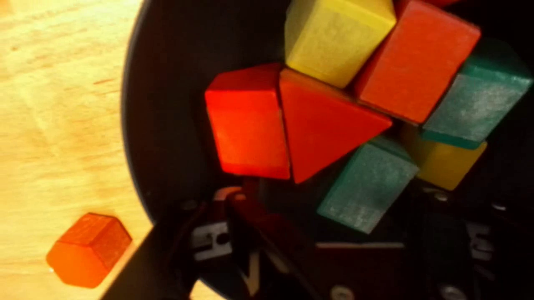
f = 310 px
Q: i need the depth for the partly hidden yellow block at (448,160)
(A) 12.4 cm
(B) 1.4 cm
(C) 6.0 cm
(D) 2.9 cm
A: A
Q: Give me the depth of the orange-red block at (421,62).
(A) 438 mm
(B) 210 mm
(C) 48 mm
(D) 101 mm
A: D
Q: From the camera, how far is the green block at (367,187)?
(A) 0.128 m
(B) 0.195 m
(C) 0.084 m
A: A
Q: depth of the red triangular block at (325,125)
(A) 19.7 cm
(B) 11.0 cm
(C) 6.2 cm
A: B
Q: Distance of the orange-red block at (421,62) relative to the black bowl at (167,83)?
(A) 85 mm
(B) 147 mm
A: A
